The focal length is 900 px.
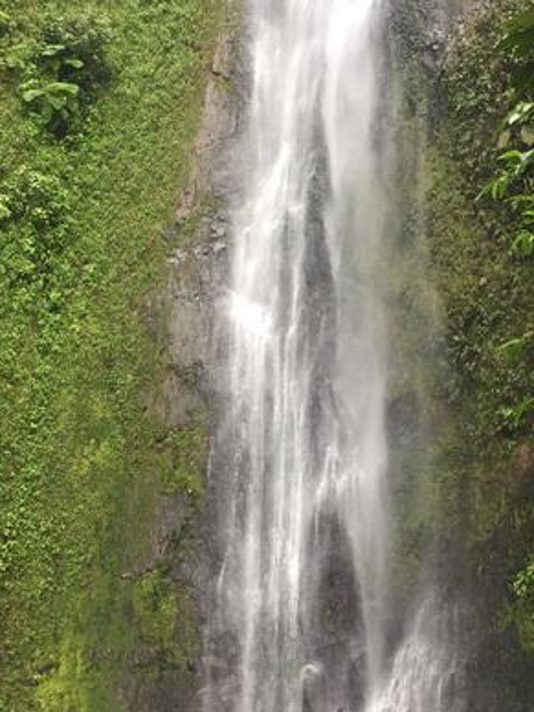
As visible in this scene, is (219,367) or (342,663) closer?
(342,663)

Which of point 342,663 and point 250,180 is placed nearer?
point 342,663

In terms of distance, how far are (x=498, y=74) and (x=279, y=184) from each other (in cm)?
464

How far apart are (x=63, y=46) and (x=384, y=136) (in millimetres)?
6608

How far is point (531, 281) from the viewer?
12.4 meters

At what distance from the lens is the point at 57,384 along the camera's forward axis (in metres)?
14.6

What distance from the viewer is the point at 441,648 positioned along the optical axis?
39.8 feet

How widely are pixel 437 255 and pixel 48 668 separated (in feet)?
28.1

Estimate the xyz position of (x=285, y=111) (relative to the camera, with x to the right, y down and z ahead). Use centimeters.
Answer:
(36, -495, 1797)

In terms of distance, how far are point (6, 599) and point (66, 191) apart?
24.2ft

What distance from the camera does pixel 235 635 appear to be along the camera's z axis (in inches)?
513

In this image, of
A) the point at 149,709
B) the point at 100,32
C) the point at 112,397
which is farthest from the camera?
the point at 100,32

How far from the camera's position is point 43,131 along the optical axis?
16639mm

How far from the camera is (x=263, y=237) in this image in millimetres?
16365

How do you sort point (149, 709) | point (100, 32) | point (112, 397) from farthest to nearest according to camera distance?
point (100, 32), point (112, 397), point (149, 709)

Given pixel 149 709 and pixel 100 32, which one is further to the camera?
pixel 100 32

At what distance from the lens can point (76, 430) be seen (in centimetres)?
1432

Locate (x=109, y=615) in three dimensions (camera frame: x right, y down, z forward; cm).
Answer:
(-230, 378, 1308)

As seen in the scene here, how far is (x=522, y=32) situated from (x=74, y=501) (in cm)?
1070

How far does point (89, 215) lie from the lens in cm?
1641

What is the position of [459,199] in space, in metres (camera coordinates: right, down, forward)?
(3.09, -2.53, 14.46)

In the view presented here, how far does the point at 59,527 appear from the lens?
13.5 m

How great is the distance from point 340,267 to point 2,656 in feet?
26.8
